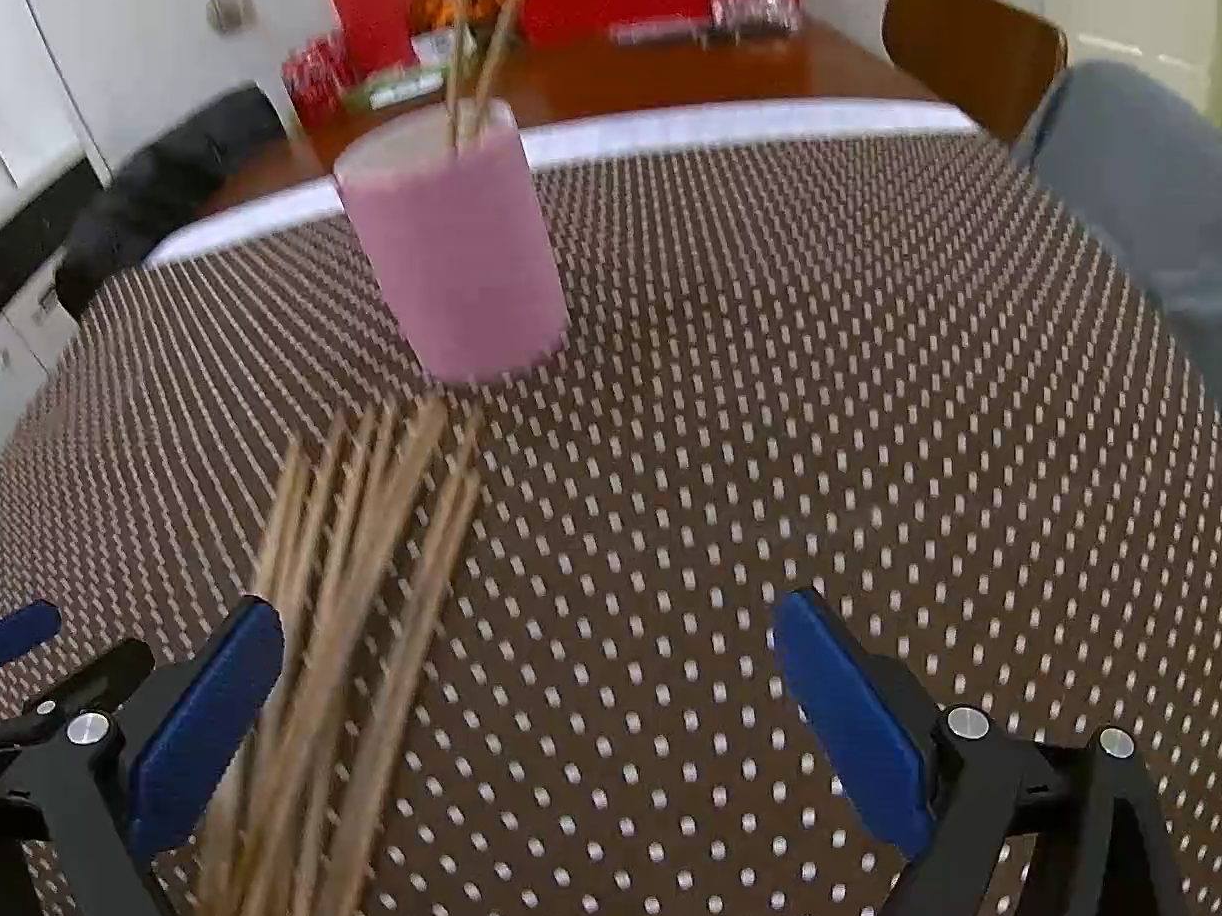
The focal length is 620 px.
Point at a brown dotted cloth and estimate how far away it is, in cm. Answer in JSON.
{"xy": [867, 372], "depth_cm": 23.3}
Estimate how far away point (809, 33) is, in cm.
61.5
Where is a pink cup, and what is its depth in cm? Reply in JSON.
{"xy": [451, 232], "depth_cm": 23.7}
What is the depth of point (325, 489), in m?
0.267
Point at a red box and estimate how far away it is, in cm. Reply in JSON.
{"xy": [373, 2], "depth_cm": 78.8}
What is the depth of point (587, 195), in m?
0.396
